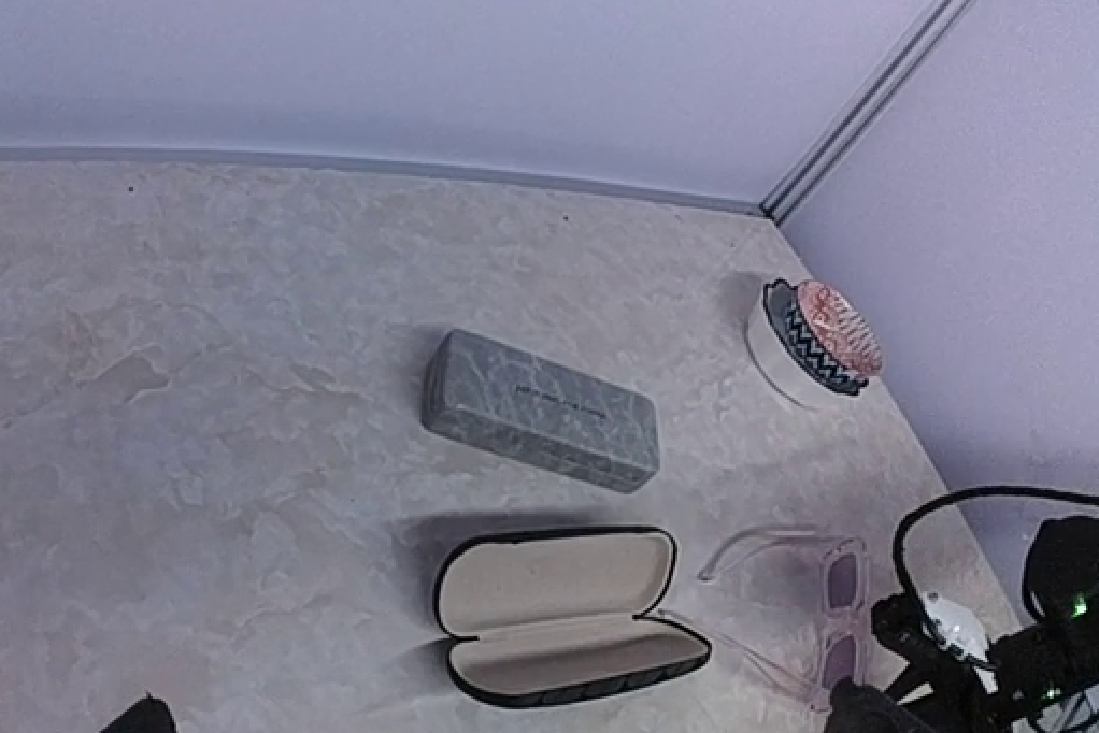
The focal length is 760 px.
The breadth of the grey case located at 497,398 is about 2.7 in.
